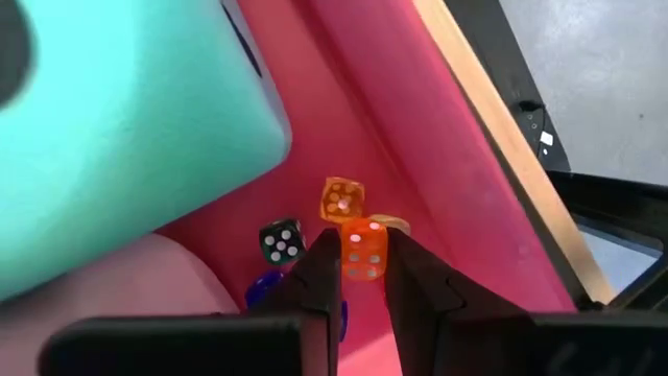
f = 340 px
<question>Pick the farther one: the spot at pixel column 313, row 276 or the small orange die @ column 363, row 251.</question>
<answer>The small orange die @ column 363, row 251</answer>
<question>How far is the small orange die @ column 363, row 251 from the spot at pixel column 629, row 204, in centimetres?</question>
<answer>13 cm</answer>
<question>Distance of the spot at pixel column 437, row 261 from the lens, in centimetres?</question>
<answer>8 cm</answer>
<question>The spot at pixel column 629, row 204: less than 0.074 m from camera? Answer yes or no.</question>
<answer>No</answer>
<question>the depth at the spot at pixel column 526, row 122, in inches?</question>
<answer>18 in</answer>
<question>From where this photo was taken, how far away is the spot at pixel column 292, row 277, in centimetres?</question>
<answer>7 cm</answer>
